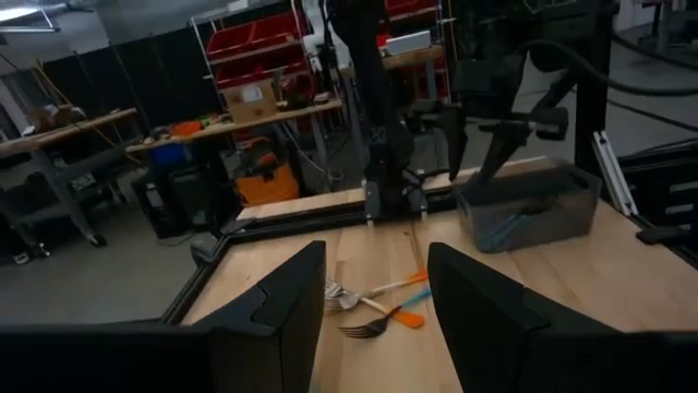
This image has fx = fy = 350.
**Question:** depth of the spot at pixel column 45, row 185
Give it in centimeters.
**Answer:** approximately 327.9 centimeters

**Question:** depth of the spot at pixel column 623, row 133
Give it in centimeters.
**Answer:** approximately 282.4 centimeters

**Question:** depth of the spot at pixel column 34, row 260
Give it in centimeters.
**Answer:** approximately 326.9 centimeters

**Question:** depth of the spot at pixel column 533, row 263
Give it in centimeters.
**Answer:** approximately 50.9 centimeters

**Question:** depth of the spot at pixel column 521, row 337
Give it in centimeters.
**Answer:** approximately 6.0 centimeters

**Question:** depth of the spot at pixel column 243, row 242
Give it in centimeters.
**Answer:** approximately 76.7 centimeters

